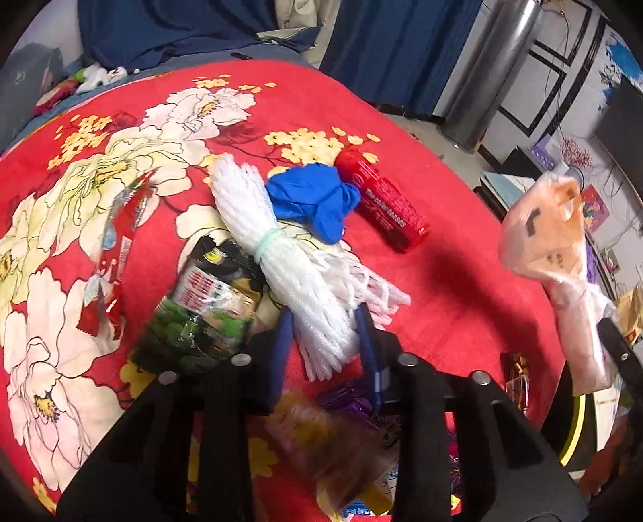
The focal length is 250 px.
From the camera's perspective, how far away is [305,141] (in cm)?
23.0

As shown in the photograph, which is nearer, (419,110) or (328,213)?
(328,213)

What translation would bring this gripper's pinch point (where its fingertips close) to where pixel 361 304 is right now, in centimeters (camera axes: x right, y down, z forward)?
(1.9, -1.2, -1.6)

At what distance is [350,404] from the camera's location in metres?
0.106

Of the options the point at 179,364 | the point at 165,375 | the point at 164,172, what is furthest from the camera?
the point at 164,172

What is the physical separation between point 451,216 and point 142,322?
0.859 ft

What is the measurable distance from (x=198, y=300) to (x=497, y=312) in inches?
8.51

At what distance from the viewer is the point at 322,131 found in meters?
0.245

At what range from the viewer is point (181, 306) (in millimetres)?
97

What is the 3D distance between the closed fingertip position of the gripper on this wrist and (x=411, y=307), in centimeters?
6.4

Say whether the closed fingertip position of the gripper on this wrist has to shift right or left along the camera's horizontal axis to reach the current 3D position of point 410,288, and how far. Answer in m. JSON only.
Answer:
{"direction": "right", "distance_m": 0.061}

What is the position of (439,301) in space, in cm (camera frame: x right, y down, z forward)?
(8.4, 3.3, 16.0)

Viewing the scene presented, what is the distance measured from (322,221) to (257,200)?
4.7 centimetres

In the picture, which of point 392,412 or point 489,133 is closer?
point 392,412

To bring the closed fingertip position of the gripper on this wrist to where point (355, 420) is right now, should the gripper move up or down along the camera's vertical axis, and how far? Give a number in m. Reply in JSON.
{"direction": "down", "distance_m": 0.047}

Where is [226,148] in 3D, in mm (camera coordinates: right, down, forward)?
(-87, -99, 202)

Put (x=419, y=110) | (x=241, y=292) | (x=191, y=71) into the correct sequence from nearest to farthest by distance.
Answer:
(x=241, y=292) < (x=191, y=71) < (x=419, y=110)

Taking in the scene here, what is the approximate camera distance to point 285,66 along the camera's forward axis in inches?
14.78

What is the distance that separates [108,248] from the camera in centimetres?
9.9

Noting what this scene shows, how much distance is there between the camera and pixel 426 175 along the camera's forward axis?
0.247m

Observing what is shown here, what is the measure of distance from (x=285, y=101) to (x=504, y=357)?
36.2cm

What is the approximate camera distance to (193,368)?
92 millimetres

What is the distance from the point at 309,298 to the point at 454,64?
2330mm

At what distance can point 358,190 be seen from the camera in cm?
17.7

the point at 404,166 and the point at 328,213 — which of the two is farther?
the point at 404,166

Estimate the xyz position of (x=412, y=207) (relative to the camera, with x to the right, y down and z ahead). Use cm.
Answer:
(6.6, -3.5, 16.9)

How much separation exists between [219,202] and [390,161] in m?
0.184
